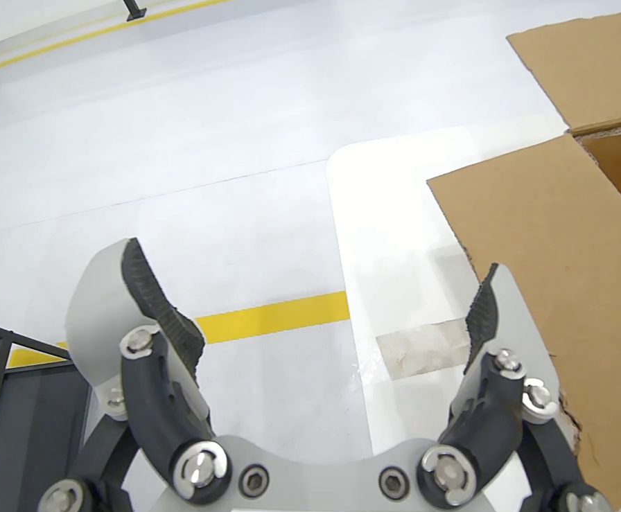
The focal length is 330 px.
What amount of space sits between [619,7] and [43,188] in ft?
10.681

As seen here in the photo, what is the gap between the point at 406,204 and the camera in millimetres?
432

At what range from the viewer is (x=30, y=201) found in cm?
153.7

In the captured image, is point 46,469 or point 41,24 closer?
point 46,469

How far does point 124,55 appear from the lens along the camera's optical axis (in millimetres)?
2122

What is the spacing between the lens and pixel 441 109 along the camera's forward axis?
4.719 ft

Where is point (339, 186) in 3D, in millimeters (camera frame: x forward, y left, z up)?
(458, -40, 96)

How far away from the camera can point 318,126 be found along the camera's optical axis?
149.5cm

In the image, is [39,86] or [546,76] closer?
[546,76]

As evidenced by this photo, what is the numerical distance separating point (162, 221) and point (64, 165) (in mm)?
749

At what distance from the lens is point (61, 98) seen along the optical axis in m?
1.974

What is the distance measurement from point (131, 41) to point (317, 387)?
8.426ft

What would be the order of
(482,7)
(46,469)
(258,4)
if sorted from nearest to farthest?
(46,469)
(482,7)
(258,4)

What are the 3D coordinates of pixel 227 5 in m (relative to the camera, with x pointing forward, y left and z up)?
(2.283, 0.590, 1.779)

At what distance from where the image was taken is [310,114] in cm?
154.5

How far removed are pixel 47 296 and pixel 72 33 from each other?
92.25 inches

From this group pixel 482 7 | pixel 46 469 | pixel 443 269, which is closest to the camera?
pixel 443 269

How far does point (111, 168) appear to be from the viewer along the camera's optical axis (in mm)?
1562

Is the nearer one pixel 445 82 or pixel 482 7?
pixel 445 82

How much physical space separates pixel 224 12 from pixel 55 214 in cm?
176.3

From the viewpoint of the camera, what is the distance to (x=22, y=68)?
230.3cm

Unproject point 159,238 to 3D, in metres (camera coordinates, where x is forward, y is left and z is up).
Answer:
(1.308, 0.591, 0.068)

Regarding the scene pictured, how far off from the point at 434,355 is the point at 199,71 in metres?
2.088
